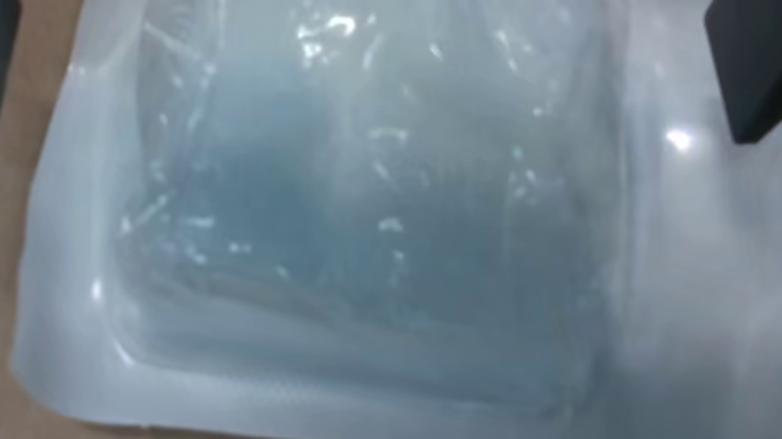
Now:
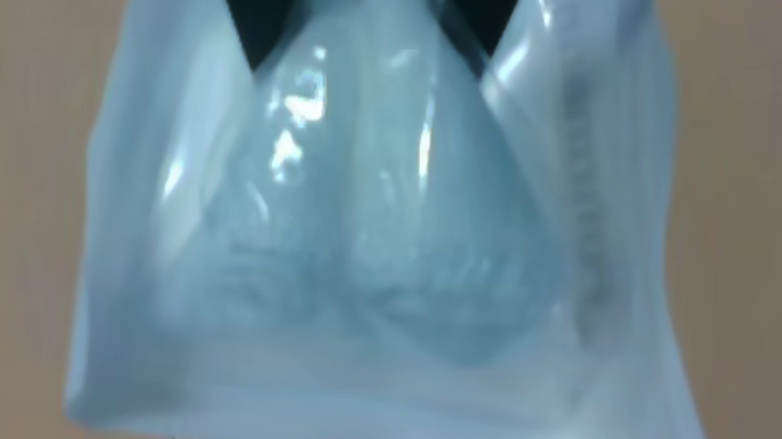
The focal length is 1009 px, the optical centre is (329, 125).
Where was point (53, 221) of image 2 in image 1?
out of view
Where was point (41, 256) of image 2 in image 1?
out of view
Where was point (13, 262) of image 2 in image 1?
out of view
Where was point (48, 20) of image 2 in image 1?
out of view
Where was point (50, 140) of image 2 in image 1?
out of view
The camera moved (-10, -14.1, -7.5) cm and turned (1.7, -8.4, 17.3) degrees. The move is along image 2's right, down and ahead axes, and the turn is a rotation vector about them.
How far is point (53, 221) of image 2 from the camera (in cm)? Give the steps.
Match in image 1: out of view, so can't triangulate
Depth ≈ 32.5 cm
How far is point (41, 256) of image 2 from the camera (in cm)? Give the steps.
Match in image 1: out of view, so can't triangulate
Depth ≈ 32.0 cm
